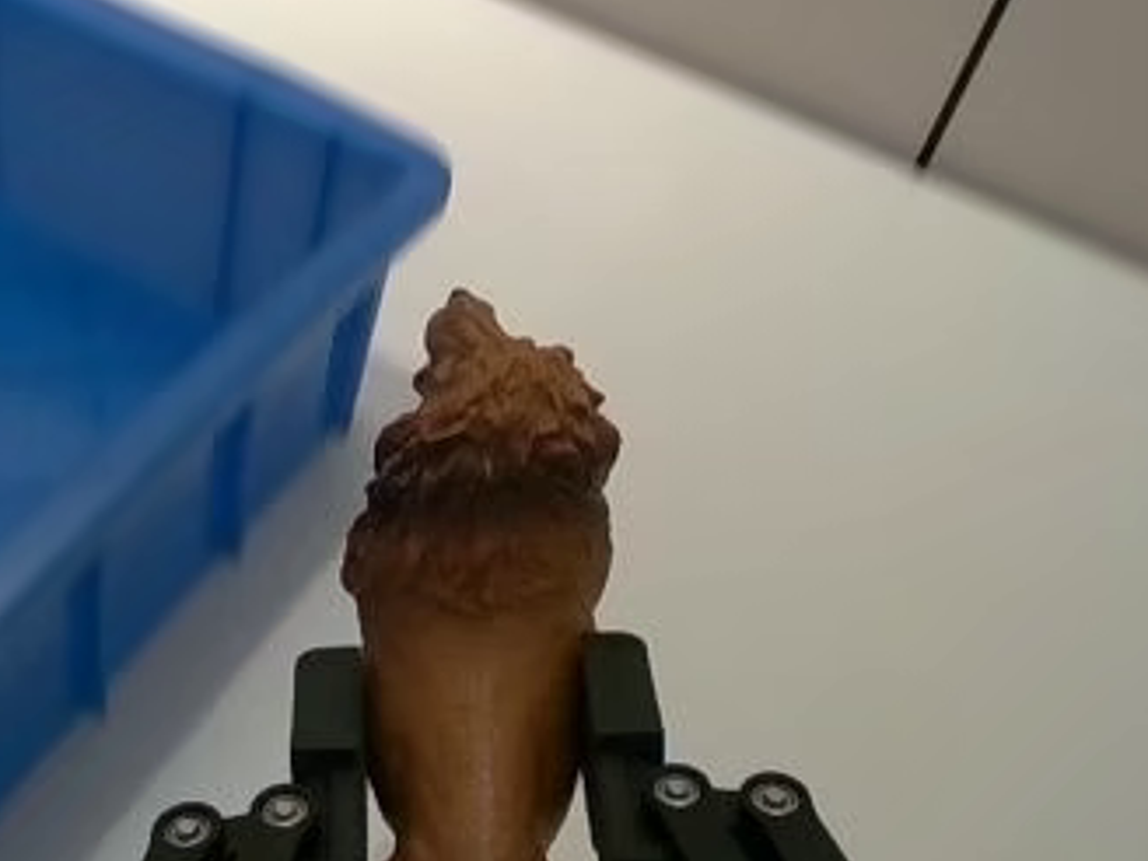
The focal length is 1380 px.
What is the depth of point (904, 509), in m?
0.351
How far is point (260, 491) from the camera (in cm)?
29.9
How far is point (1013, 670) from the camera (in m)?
0.317
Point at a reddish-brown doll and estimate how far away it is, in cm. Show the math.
Pixel: (481, 516)
Edges: (358, 623), (580, 652)
Span in pixels = √((580 − 358)² + (652 − 623)²) = 224 px
Physical span ≈ 2.6 cm
Distance = focal length × physical span / span in pixels = 1380 × 2.6 / 224 = 16.0 cm
